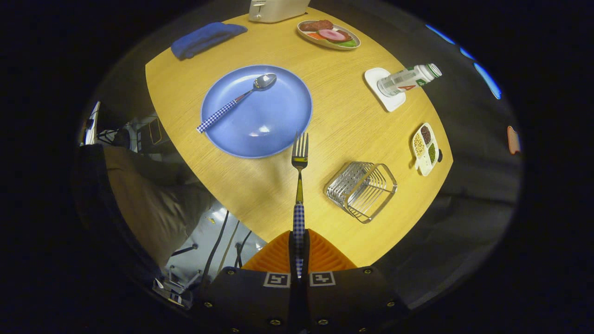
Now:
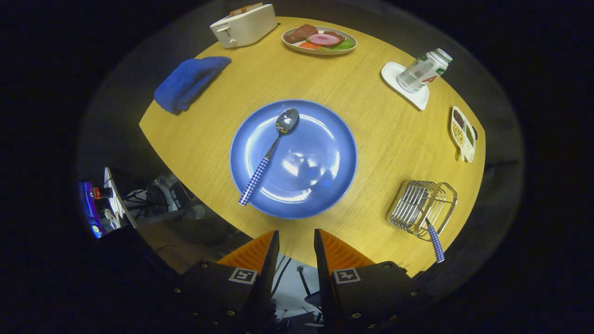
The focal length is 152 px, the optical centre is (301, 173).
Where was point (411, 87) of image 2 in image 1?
[387, 91]
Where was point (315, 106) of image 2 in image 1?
[292, 76]
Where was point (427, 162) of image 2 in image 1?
[377, 152]
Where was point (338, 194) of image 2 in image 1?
[282, 145]
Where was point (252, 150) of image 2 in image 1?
[226, 94]
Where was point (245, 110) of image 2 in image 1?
[237, 66]
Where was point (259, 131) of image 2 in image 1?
[239, 81]
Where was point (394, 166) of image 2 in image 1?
[342, 143]
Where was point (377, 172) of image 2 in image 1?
[324, 143]
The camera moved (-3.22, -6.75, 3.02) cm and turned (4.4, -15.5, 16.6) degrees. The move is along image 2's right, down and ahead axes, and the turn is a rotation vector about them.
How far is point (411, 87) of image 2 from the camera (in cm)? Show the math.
Match in image 1: (387, 91)
Lens distortion: too large to triangulate
Depth: about 22.2 cm
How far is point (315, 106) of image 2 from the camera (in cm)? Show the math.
Match in image 1: (292, 76)
Lens distortion: too large to triangulate
Depth: about 22.8 cm
